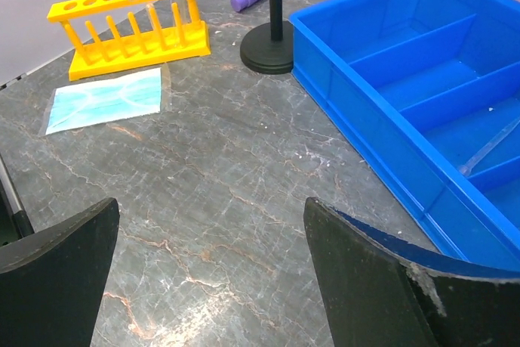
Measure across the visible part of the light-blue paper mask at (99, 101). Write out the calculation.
Real size ≈ 17.5 cm
Opposite edges: (50, 111), (160, 89)
Apparent size = √((160 − 50)² + (111 − 89)²) = 112 px
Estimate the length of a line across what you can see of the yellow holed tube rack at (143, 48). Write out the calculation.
Real size ≈ 20.9 cm
Opposite edges: (70, 39), (198, 14)
Apparent size = √((198 − 70)² + (39 − 14)²) = 130 px
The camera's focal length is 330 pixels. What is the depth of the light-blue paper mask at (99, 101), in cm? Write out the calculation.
Depth = focal length × real size ÷ apparent size = 330 × 17.5 ÷ 112 = 51.6 cm
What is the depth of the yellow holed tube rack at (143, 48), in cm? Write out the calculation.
Depth = focal length × real size ÷ apparent size = 330 × 20.9 ÷ 130 = 53.1 cm
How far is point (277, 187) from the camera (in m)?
0.353
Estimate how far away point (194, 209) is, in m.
0.356
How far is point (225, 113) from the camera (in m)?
0.429
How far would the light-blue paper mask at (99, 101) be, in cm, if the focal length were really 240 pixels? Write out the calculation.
Depth = focal length × real size ÷ apparent size = 240 × 17.5 ÷ 112 = 37.5 cm
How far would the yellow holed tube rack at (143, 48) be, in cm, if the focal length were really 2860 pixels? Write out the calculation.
Depth = focal length × real size ÷ apparent size = 2860 × 20.9 ÷ 130 = 459.8 cm
